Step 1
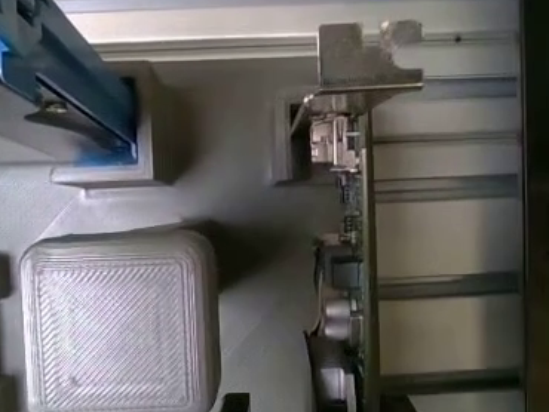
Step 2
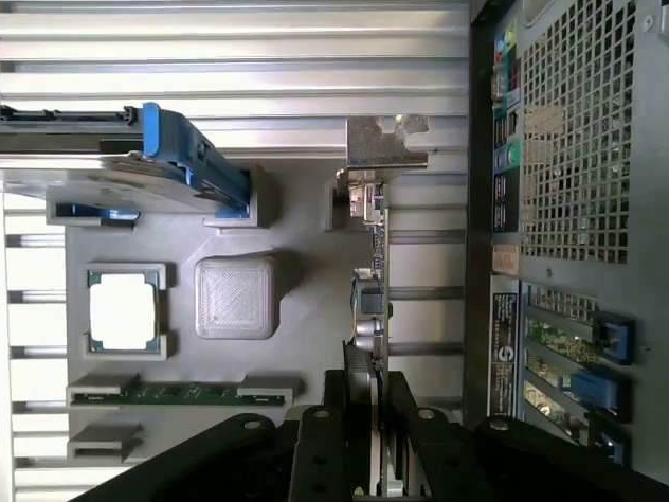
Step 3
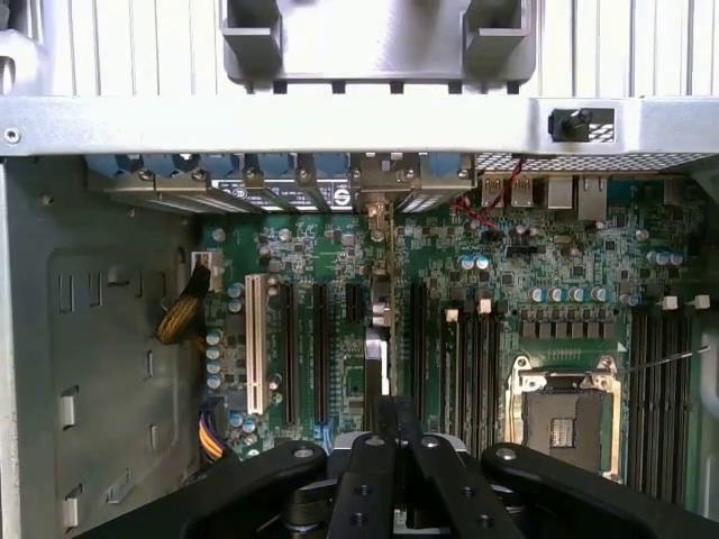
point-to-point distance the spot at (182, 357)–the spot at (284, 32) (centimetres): 21.8
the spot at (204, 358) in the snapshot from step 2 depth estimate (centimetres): 28.3
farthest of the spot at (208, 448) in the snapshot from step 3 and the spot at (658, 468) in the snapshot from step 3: spot at (658, 468) in the snapshot from step 3
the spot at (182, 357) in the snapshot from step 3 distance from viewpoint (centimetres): 26.4
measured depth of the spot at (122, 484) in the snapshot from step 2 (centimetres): 7.6
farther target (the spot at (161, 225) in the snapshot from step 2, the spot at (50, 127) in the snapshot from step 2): spot at (161, 225) in the snapshot from step 2
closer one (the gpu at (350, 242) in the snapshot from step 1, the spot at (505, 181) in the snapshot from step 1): gpu at (350, 242) in the snapshot from step 1
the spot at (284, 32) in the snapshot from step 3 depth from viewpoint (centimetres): 28.7
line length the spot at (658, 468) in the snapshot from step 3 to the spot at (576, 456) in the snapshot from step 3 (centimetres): 5.6
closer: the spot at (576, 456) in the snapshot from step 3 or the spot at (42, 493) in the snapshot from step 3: spot at (42, 493) in the snapshot from step 3
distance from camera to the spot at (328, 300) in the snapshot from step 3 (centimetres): 27.8
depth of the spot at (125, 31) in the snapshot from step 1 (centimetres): 23.1
